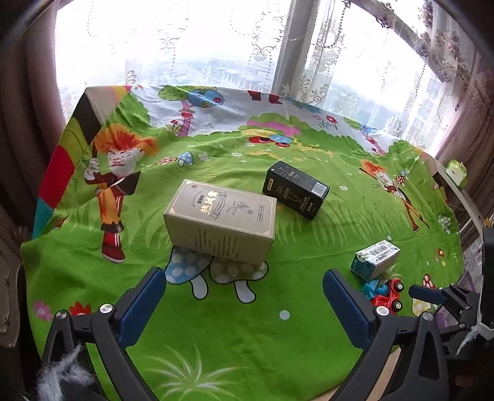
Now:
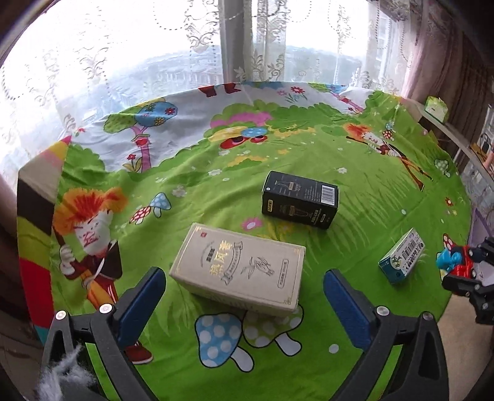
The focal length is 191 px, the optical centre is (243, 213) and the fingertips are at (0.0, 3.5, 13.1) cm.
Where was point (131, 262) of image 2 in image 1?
[145, 188]
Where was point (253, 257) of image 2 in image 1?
[235, 202]
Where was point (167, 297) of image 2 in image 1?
[160, 219]
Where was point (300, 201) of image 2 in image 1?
[294, 185]
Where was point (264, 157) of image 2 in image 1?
[280, 157]
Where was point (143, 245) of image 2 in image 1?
[159, 179]
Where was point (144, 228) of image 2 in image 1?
[166, 169]
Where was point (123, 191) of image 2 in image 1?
[158, 142]
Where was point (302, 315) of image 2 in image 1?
[266, 272]
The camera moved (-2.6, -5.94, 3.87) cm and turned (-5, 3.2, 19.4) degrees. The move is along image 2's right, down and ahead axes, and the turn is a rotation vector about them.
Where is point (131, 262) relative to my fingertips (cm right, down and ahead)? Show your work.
Match in image 1: (145, 188)
Lens distortion: too large to triangulate
Depth by eye: about 17.9 cm
Right of the camera: about -12.3 cm
Down from the camera: about 5.4 cm
Offset = (right, down, depth) - fingertips = (-12.3, 5.4, 17.9) - (0.0, 3.5, 13.1) = (-12.3, 1.9, 4.8) cm
Between the fingers? no
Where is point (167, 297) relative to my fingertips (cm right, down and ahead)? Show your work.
Match in image 1: (160, 219)
Lens distortion: too large to triangulate
Depth by eye: about 16.4 cm
Right of the camera: about -7.5 cm
Down from the camera: about 8.2 cm
Offset = (right, down, depth) - fingertips = (-7.5, 8.2, 16.4) - (0.0, 3.5, 13.1) = (-7.5, 4.7, 3.3) cm
Between the fingers? no
